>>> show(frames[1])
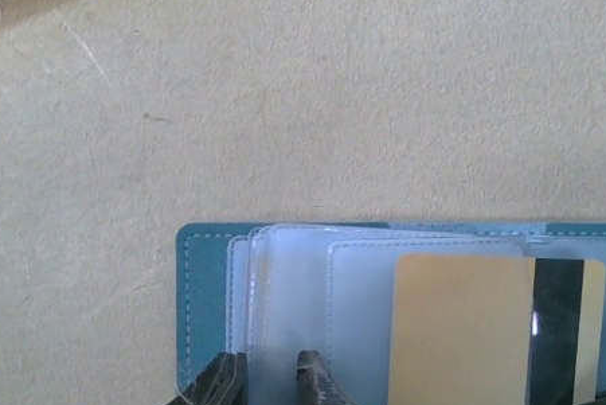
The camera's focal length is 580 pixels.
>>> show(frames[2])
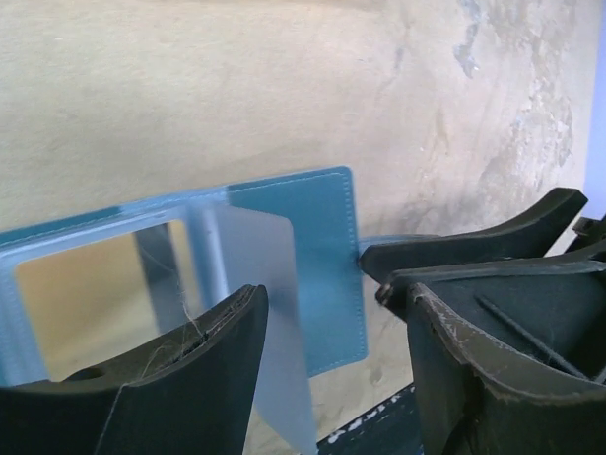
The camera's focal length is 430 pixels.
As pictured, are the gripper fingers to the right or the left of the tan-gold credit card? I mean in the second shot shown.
Right
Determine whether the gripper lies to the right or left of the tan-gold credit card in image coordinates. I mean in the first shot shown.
Left
